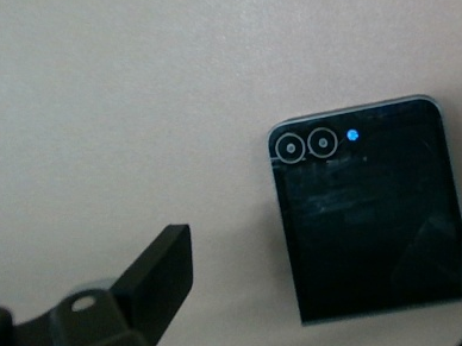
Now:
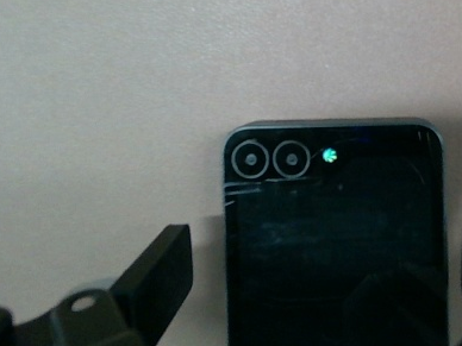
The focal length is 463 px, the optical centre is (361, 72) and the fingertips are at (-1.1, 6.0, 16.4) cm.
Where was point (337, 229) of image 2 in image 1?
[368, 193]
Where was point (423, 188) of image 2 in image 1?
[430, 152]
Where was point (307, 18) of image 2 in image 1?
[317, 28]
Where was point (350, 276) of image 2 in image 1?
[385, 230]
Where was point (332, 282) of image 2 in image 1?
[371, 235]
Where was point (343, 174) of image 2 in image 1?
[365, 147]
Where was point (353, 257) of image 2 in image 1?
[384, 214]
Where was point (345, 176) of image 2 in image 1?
[368, 149]
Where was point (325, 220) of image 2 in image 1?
[357, 187]
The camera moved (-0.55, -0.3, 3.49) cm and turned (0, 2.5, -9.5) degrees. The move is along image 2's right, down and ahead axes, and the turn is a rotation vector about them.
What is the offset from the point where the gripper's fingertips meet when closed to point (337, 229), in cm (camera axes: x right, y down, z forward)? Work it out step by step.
Match in image 1: (368, 193)
Lens distortion: small
Without the rotation = (368, 193) rotated by (0, -2.5, 9.5) degrees = (328, 191)
Disparity in y = 191 − 229 = -38 px
Pixels from centre = 191 − 72 = 119 px
Depth = (focal length × move down − pixels from centre × move ahead) ÷ disparity = (463 × (-0.3) − 119 × 3.49) ÷ (-38) = (-138.9 − 415.31) ÷ (-38) = -554.21 ÷ (-38) = 14.6 cm
Right of the camera = (x − centre x) × depth ÷ focal length = (337 − 361) × 14.6 ÷ 463 = -0.8 cm
Down from the camera = (y − centre y) × depth ÷ focal length = (229 − 72) × 14.6 ÷ 463 = 5.0 cm
Offset = (right, down, depth) − fingertips = (-0.8, 5.0, 14.6) − (-1.1, 6.0, 16.4) = (0.3, -1.0, -1.8) cm
Is that point where the fingertips would close? maybe
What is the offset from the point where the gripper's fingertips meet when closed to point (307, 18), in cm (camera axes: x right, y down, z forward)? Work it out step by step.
Match in image 1: (317, 28)
Lens distortion: small
Without the rotation = (317, 28) rotated by (0, -2.5, 9.5) degrees = (305, 19)
Disparity in x = 305 − 307 = -2 px, too small to triangulate
Estimated depth ≈ 16.3 cm
Right of the camera = (x − centre x) × depth ÷ focal length = (307 − 361) × 16.3 ÷ 463 = -1.9 cm
Down from the camera = (y − centre y) × depth ÷ focal length = (18 − 72) × 16.3 ÷ 463 = -1.9 cm
Offset = (right, down, depth) − fingertips = (-1.9, -1.9, 16.3) − (-1.1, 6.0, 16.4) = (-0.8, -7.9, -0.1) cm
Is that point where the fingertips would close? no
